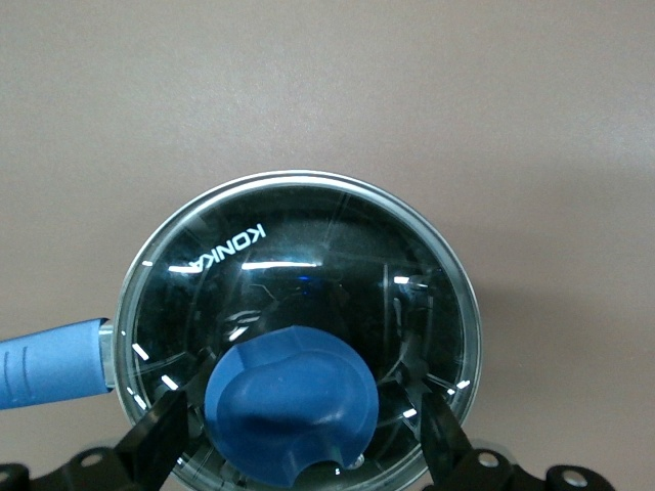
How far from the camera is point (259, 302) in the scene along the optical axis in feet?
0.57

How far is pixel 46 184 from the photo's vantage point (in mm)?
259

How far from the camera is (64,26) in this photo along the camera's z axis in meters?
0.25

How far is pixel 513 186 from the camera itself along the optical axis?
0.871ft

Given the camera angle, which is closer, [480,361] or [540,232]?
[480,361]

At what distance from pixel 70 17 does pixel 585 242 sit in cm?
36.8

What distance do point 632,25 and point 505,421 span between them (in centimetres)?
28.0

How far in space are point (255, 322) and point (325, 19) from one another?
0.20m

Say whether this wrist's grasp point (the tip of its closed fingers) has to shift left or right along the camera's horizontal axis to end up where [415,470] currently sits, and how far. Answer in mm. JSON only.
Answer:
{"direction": "right", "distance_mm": 49}

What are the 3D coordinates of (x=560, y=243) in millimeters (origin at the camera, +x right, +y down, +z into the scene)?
(158, -4, 271)

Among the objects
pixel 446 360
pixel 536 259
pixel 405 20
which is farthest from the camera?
pixel 536 259

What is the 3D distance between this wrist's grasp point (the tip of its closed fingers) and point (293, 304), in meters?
0.04

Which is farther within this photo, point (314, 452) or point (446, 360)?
point (446, 360)

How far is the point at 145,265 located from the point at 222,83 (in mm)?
136

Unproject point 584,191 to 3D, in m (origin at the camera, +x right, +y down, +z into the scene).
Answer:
(0.172, -0.039, 0.267)

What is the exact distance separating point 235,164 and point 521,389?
0.26 metres

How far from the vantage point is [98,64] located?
0.25 m

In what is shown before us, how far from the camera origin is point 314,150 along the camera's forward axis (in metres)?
0.26

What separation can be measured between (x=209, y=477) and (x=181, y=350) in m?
0.06

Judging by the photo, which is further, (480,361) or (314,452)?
(480,361)

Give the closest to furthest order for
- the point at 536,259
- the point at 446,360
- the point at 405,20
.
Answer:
1. the point at 446,360
2. the point at 405,20
3. the point at 536,259

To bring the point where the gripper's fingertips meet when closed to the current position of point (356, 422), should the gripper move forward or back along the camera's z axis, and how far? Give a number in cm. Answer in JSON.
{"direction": "back", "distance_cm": 2.5}

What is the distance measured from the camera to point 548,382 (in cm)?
28.4

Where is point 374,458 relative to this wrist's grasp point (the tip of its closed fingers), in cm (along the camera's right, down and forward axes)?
(3.0, 3.2, 1.3)

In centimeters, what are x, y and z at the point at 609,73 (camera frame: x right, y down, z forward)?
(18.2, -11.5, 25.7)

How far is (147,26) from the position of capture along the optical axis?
0.25 metres

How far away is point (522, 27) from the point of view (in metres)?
0.25
